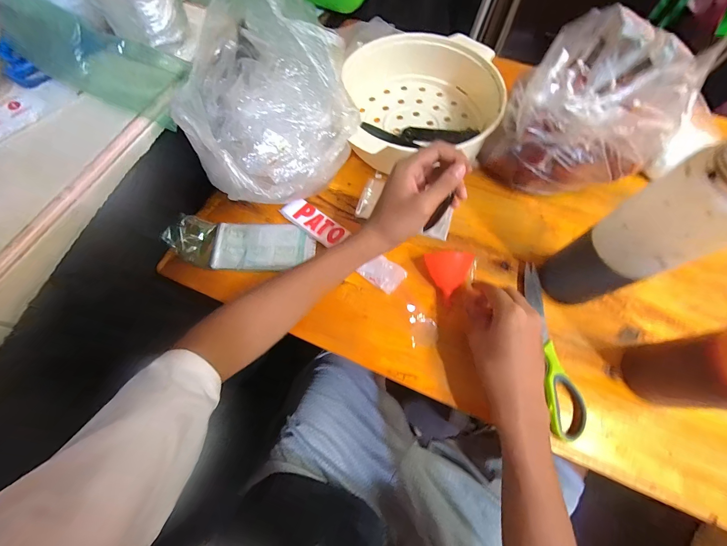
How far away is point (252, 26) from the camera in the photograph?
14.14 inches

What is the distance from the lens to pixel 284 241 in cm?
41.6

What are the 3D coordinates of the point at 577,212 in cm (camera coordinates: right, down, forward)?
(30.3, -8.5, 43.5)

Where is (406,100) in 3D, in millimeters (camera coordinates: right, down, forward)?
(72, -292, 521)

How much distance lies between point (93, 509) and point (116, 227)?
26.3cm

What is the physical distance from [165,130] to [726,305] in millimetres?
713

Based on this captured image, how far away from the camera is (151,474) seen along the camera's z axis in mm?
238

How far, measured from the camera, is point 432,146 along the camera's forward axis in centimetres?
31.0

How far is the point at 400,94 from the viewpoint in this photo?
52.7 centimetres

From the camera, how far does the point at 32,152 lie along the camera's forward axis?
30.7 cm

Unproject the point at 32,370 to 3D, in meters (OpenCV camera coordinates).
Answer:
(-0.323, 0.095, 0.300)

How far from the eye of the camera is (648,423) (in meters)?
0.340

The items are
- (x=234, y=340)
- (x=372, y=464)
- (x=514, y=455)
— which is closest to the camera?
(x=514, y=455)

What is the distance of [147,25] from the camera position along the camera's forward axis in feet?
1.029

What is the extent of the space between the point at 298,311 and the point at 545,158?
36.4 cm

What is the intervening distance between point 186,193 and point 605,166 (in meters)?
0.546

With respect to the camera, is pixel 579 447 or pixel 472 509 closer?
pixel 579 447

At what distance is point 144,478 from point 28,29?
45.7cm

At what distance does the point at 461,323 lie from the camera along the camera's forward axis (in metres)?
0.379

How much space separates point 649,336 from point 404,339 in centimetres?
30.0

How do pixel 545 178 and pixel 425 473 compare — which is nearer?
pixel 545 178

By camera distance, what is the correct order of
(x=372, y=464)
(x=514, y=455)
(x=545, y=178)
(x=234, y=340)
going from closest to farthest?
1. (x=514, y=455)
2. (x=234, y=340)
3. (x=545, y=178)
4. (x=372, y=464)

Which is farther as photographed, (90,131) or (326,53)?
(90,131)
